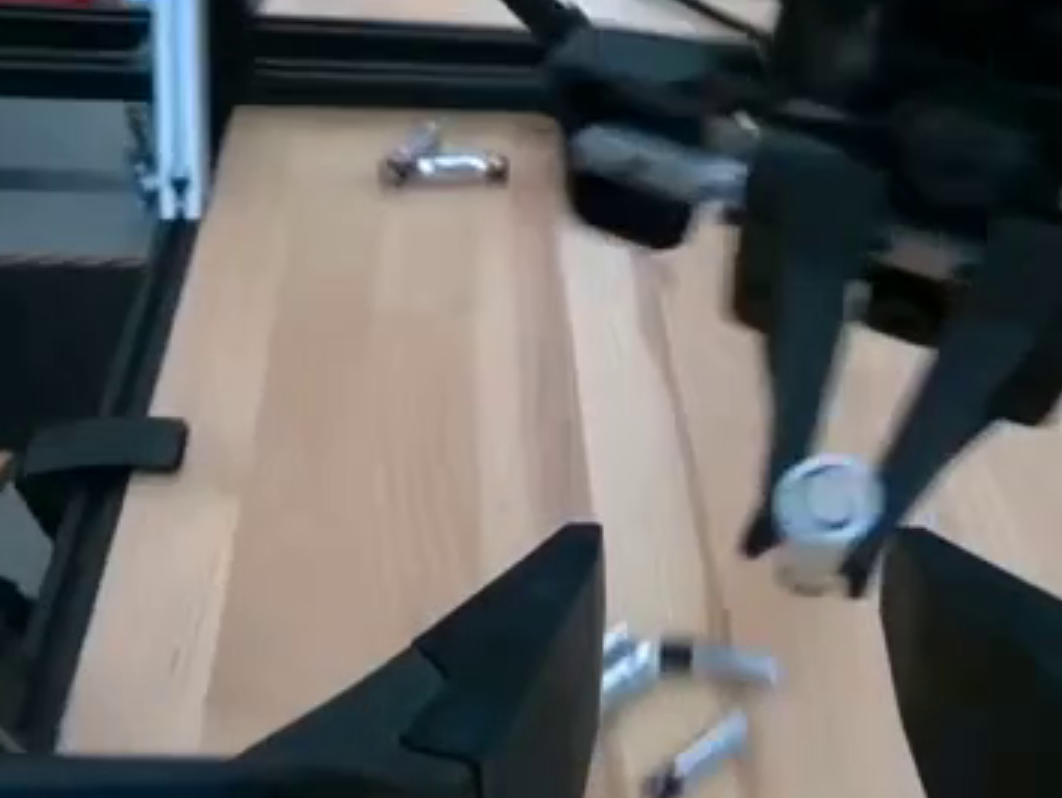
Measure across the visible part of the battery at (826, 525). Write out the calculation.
Real size ~ 1.6 cm
Endpoints: (778, 525), (874, 525)
Size in pixels = 874 - 778 = 96 px
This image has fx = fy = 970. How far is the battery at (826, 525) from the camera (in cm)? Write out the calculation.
Distance from the camera = focal length * real size / size in pixels = 970 * 1.6 / 96 = 16.2 cm
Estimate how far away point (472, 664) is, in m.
0.07
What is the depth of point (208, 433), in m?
0.41
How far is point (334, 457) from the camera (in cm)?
40.4
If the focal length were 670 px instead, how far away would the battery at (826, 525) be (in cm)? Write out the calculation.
Distance from the camera = focal length * real size / size in pixels = 670 * 1.6 / 96 = 11.2 cm
